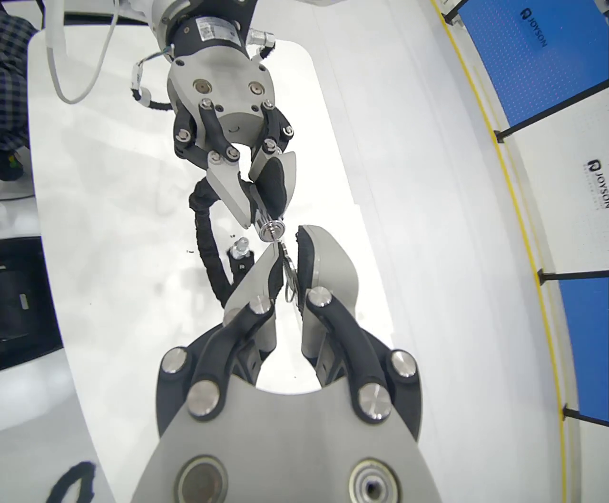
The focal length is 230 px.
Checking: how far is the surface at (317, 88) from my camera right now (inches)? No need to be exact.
23 in

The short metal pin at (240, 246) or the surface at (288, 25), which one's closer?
the short metal pin at (240, 246)

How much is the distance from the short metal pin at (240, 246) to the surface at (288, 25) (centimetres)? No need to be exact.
166 cm

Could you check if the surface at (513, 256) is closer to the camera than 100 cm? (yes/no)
no

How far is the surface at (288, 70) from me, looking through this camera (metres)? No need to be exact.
0.55 m

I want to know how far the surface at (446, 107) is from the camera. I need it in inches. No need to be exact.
76 in

